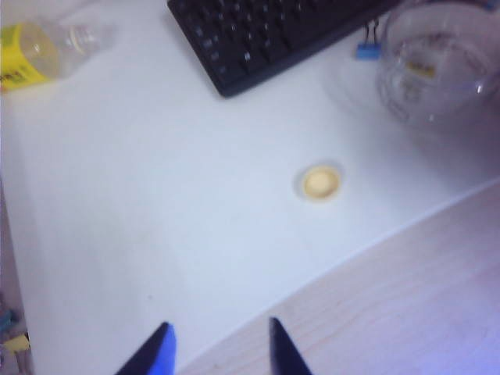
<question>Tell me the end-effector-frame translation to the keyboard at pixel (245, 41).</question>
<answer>Left by 0.005 metres / up by 0.035 metres / forward by 0.325 metres</answer>
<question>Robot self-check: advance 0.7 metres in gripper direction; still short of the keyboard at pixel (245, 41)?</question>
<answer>No</answer>
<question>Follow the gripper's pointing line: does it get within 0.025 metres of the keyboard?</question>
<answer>No</answer>
